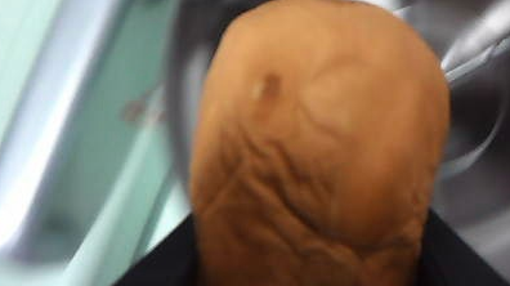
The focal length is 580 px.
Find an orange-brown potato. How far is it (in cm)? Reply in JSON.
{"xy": [325, 115], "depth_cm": 8.3}
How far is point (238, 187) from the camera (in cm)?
8.5
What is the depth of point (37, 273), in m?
0.23
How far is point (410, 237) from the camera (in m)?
0.09
